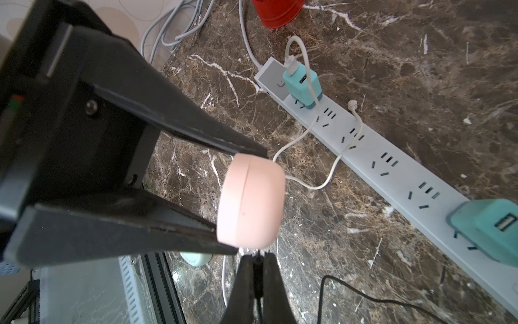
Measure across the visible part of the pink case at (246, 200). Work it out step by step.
Physical size ≈ 2.6 cm
Edges: (220, 196), (283, 207)
Size in the image = √((283 - 220)² + (207 - 196)²) = 64 px
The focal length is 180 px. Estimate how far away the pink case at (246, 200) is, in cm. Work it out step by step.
Depth = focal length · physical size / size in the image = 180 · 2.6 / 64 = 7.3 cm
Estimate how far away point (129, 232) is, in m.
0.071
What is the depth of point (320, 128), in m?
0.235
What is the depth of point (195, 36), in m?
0.468
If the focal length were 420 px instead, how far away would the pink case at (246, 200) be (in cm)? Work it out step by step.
Depth = focal length · physical size / size in the image = 420 · 2.6 / 64 = 17.1 cm
